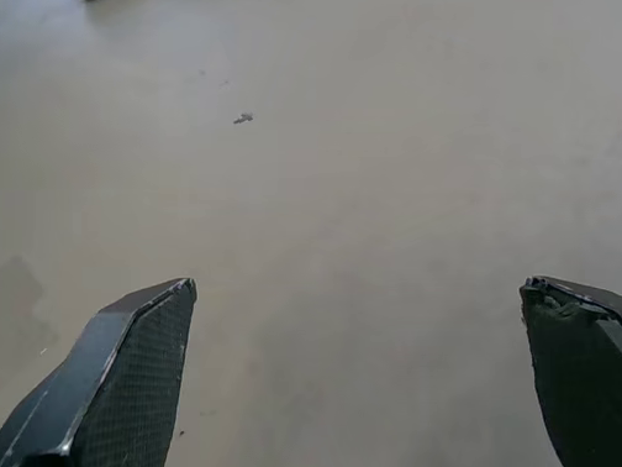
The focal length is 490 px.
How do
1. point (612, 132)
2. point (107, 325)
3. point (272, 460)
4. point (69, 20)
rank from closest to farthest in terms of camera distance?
1. point (107, 325)
2. point (272, 460)
3. point (612, 132)
4. point (69, 20)

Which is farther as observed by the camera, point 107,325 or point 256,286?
point 256,286

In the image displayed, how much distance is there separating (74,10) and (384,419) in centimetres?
36.5

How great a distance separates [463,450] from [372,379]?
0.091 feet

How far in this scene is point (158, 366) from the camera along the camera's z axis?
0.080 m

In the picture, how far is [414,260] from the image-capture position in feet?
0.459

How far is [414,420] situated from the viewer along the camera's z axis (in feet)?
0.354

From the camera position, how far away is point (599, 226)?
13.0cm

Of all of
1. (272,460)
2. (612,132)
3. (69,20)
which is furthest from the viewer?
(69,20)

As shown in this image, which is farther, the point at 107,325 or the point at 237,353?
the point at 237,353

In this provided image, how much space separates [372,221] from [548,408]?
7.9 centimetres

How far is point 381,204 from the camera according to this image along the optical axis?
15.6 centimetres

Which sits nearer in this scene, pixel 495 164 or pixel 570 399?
pixel 570 399

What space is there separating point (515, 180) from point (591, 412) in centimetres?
8.8

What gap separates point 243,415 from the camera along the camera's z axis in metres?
0.119

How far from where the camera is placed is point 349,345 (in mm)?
127

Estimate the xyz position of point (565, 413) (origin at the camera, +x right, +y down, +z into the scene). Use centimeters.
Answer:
(4.4, 3.1, 8.1)

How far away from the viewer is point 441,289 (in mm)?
131

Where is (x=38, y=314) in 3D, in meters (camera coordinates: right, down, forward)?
(-0.094, 0.028, 0.166)

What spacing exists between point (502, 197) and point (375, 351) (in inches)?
2.42

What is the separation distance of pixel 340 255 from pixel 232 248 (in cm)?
3.6

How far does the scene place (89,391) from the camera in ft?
0.199

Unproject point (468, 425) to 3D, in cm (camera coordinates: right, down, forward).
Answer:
(3.3, 4.0, 10.0)
